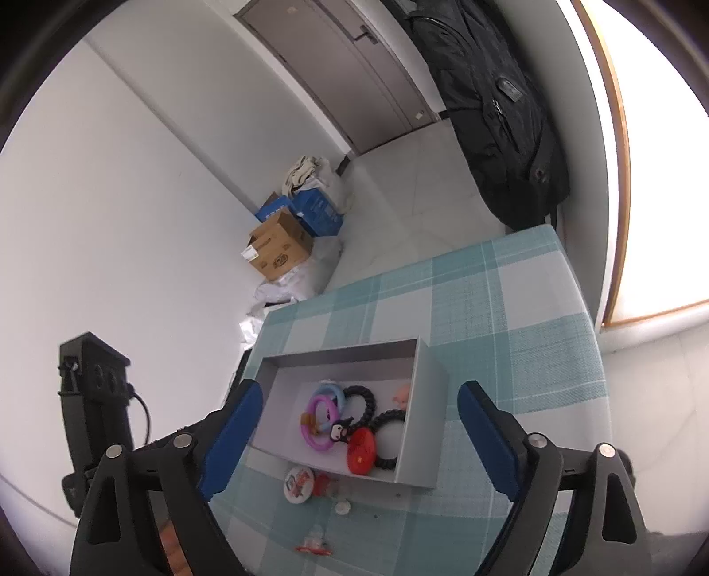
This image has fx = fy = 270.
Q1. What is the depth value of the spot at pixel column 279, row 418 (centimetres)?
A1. Approximately 27.1 centimetres

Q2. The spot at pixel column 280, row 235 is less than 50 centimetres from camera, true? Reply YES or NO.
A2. NO

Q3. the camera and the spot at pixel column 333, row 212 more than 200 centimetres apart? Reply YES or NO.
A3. NO

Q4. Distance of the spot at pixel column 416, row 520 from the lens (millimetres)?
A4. Approximately 150 millimetres

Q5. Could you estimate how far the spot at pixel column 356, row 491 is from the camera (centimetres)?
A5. Approximately 19.0 centimetres

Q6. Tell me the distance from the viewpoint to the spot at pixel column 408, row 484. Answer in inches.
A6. Approximately 5.2 inches

